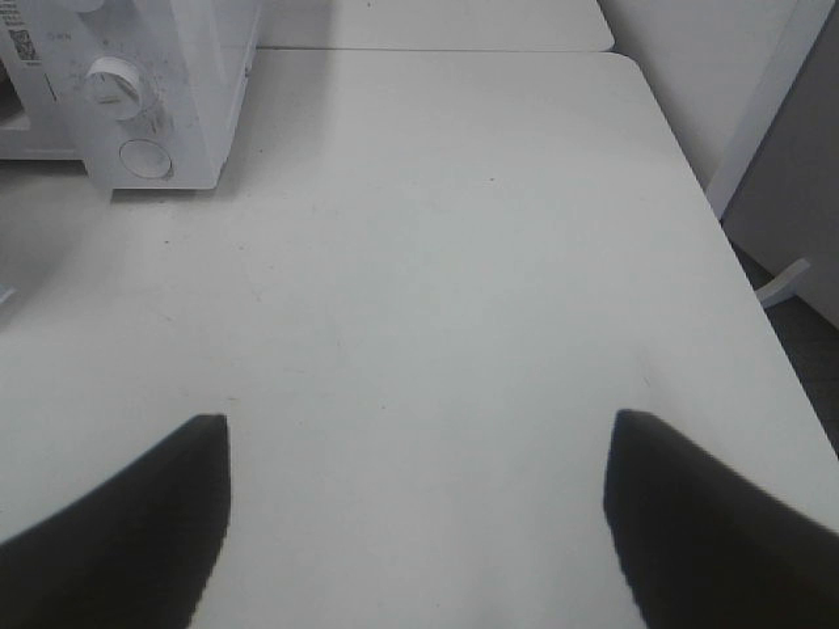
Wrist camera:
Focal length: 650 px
| the round button at pixel (144,157) - width | 35 millimeters |
| the white knob at pixel (118,91) - width | 37 millimeters |
